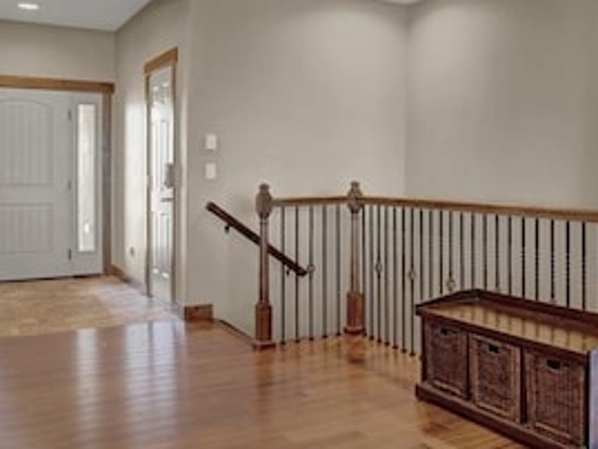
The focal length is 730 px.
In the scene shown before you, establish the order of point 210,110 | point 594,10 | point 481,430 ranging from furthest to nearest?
1. point 210,110
2. point 594,10
3. point 481,430

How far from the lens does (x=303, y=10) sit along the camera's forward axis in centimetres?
602

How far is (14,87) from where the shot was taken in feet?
27.0

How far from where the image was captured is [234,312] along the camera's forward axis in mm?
5947

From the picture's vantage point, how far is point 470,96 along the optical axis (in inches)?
223

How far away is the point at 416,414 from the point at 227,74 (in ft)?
10.8

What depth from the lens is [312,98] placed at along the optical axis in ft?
20.0

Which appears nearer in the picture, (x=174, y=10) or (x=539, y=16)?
(x=539, y=16)

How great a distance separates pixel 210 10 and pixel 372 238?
227cm

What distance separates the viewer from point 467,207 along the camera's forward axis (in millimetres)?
4175

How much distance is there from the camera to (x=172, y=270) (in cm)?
631

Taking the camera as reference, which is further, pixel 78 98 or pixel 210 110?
pixel 78 98

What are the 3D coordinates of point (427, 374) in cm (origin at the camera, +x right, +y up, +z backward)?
(67, -77, -370)

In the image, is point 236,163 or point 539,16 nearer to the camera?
point 539,16

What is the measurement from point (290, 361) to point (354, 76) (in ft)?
9.00

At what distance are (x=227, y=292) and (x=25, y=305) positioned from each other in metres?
1.97

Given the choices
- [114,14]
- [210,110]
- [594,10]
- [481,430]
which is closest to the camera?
[481,430]

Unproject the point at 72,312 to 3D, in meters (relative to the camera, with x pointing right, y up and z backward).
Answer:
(-1.78, -0.70, -6.45)

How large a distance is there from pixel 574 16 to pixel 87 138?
5.71 meters

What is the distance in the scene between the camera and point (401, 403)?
3653mm

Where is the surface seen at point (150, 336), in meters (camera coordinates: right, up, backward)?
(-0.98, -0.77, -5.39)

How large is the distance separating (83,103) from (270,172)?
3.40m

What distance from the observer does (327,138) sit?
20.2 feet
